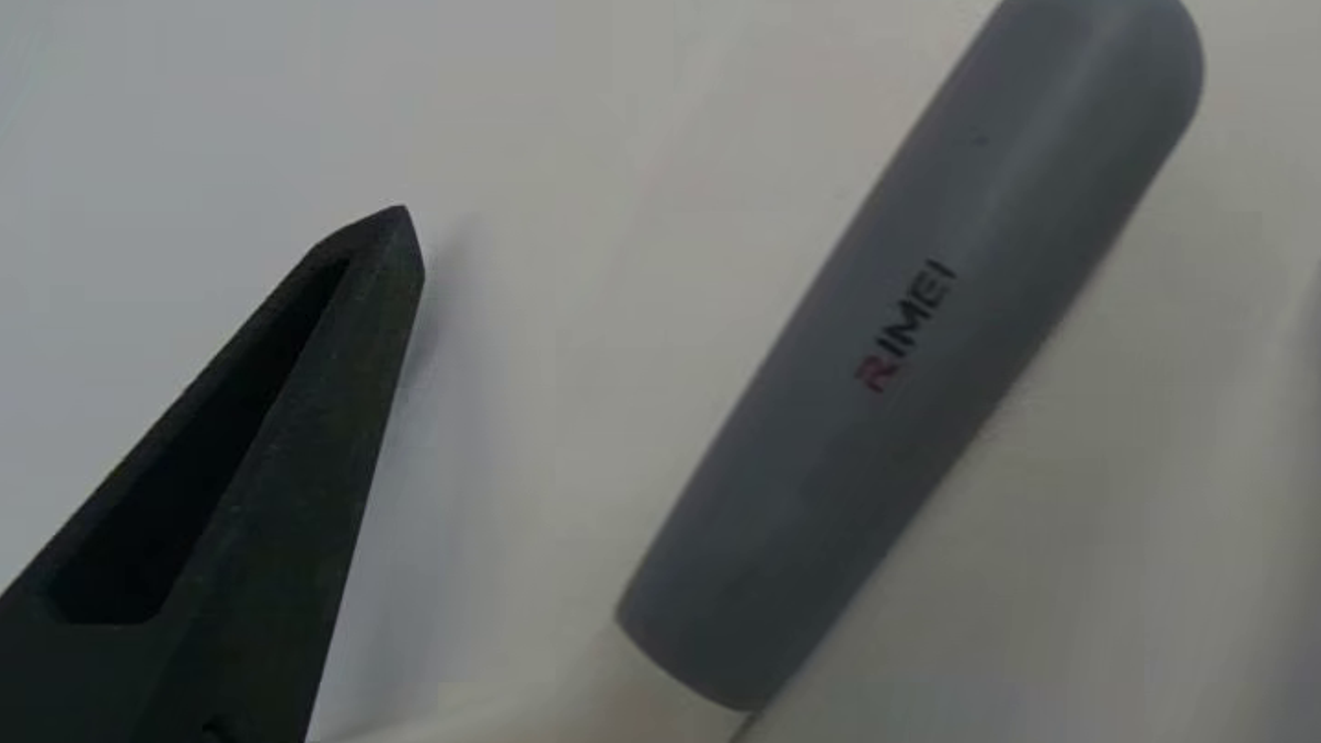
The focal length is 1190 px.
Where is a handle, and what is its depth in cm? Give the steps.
Position in the image: (1056, 116)
Endpoints: (823, 266), (1005, 388)
Size in the image = sqrt((1005 - 823)**2 + (388 - 266)**2) = 219 px
True size ~ 2.3 cm
Depth = focal length * true size / size in the image = 1190 * 2.3 / 219 = 12.5 cm
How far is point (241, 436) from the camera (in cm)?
9.1
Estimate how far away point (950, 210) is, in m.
0.120
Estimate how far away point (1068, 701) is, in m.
0.134
